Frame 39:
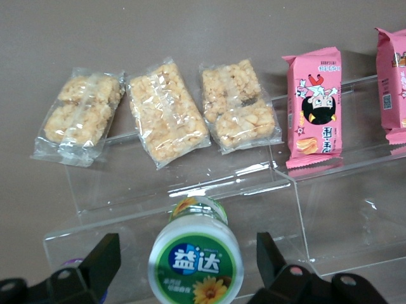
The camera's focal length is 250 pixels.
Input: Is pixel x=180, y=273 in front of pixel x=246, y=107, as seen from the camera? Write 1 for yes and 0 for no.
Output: 1
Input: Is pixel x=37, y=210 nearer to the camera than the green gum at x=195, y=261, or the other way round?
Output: The green gum at x=195, y=261 is closer.
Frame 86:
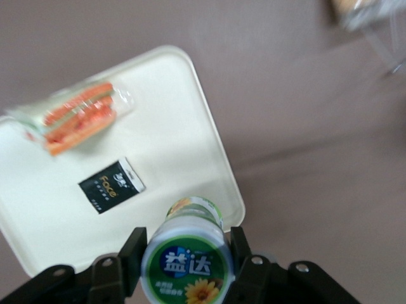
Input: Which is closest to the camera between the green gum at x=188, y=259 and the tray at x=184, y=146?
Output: The green gum is closer.
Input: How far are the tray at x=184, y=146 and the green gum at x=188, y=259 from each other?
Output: approx 22.1 centimeters
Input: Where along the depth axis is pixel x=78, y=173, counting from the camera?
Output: 36.5 centimeters, roughly.
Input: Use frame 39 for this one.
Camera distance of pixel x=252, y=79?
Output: About 27.1 centimeters.
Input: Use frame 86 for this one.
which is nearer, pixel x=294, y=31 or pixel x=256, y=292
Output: pixel x=256, y=292
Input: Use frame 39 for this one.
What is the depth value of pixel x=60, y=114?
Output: 26.7 centimeters from the camera.
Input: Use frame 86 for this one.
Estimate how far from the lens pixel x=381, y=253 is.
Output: 35.6 centimeters or so.
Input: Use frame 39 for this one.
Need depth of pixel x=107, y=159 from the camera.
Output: Estimated at 30.3 centimeters.
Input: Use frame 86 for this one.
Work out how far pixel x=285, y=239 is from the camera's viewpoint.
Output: Roughly 36.3 centimeters from the viewpoint.
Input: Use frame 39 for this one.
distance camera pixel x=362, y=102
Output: Maybe 30.2 centimeters.
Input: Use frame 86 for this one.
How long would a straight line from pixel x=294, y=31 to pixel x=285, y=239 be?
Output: Roughly 28.7 centimeters in a straight line.
